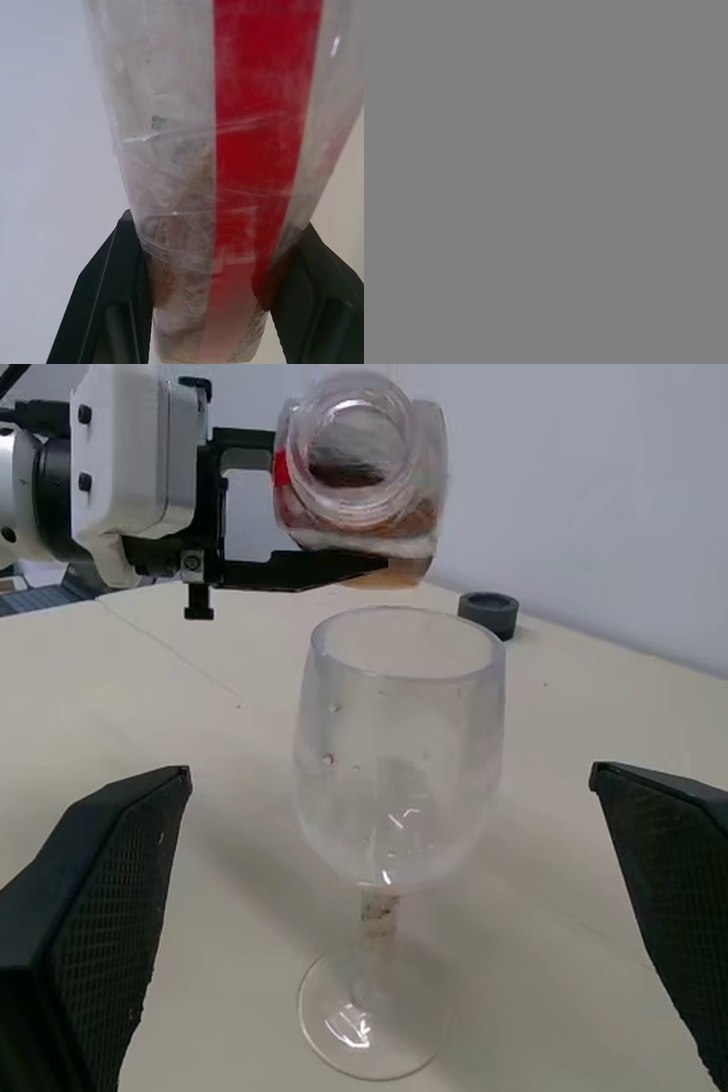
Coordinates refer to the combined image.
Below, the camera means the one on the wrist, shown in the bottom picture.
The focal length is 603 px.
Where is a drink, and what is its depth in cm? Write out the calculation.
Location: (363, 523)
Edges: (275, 470), (444, 488)
Size in the image = √((444 - 275)² + (488 - 470)²) = 170 px
Physical size ≈ 6.0 cm
Distance from the camera = focal length × physical size / size in the image = 603 × 6.0 / 170 = 21.3 cm
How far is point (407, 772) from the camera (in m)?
0.186
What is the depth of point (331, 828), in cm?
20.2
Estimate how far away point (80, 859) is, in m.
0.067
